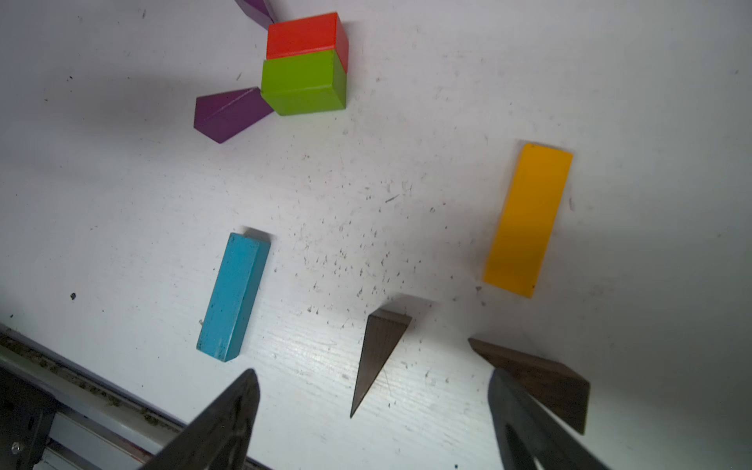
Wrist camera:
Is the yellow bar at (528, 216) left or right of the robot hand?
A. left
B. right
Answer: B
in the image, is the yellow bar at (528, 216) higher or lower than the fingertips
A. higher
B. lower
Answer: A
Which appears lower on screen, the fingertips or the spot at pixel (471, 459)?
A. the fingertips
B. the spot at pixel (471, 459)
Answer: B
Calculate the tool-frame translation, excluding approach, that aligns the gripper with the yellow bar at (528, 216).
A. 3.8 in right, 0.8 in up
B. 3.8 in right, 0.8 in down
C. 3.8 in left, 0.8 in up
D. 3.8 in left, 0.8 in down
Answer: A
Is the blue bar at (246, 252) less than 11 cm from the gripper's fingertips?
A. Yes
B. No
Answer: B
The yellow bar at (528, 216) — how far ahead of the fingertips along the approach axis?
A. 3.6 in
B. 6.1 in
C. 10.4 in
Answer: A
